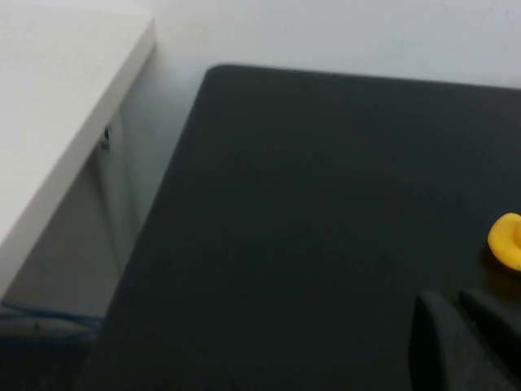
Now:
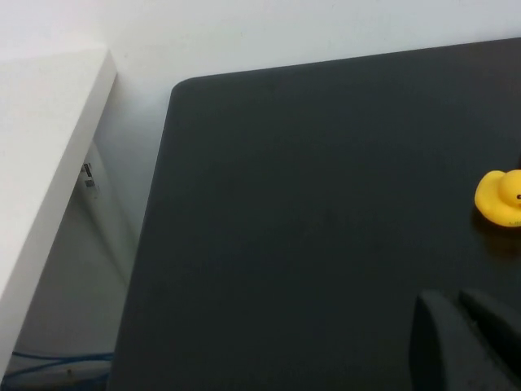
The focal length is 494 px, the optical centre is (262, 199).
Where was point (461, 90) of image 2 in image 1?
[490, 130]
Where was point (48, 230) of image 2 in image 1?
[64, 179]
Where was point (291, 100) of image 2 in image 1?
[322, 105]
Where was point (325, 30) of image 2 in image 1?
[368, 45]
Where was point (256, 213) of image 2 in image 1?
[270, 206]
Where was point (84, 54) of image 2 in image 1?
[128, 18]
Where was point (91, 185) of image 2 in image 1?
[106, 148]
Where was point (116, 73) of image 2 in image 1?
[155, 43]
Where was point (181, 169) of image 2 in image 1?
[203, 149]
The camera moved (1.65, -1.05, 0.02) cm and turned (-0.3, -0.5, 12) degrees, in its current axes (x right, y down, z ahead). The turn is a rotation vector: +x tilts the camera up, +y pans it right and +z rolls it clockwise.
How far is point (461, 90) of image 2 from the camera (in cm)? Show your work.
Match in image 1: (490, 130)
Lens distortion: small
With the camera's turn undone = (490, 130) rotated by (0.3, 0.5, -12) degrees = (476, 81)
Disparity in x = 476 - 461 = 15 px
Pixels from centre = 476 - 262 = 214 px
Depth = (focal length * move right - pixels from centre * move ahead) / disparity = (494 * 1.65 - 214 * 0.02) / 15 = (815.1 - 4.28) / 15 = 810.82 / 15 = 54.1 cm
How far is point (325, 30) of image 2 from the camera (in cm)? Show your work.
Match in image 1: (368, 45)
Lens distortion: small
With the camera's turn undone = (368, 45) rotated by (0.3, 0.5, -12) degrees = (338, 23)
Disparity in x = 338 - 325 = 13 px
Pixels from centre = 338 - 262 = 76 px
Depth = (focal length * move right - pixels from centre * move ahead) / disparity = (494 * 1.65 - 76 * 0.02) / 13 = (815.1 - 1.52) / 13 = 813.58 / 13 = 62.6 cm
